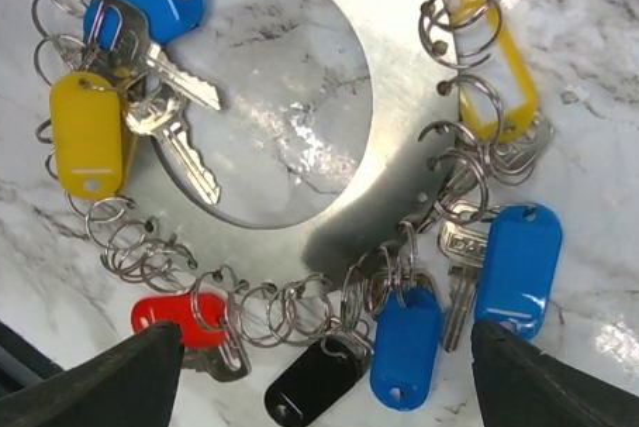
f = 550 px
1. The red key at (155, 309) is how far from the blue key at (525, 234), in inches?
5.8in
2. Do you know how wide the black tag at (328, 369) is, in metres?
0.021m
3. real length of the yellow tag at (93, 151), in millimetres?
46mm
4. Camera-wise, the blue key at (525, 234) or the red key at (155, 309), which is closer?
the blue key
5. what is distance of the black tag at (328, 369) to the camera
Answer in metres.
0.205m
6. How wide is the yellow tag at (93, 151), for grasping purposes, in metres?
0.024m
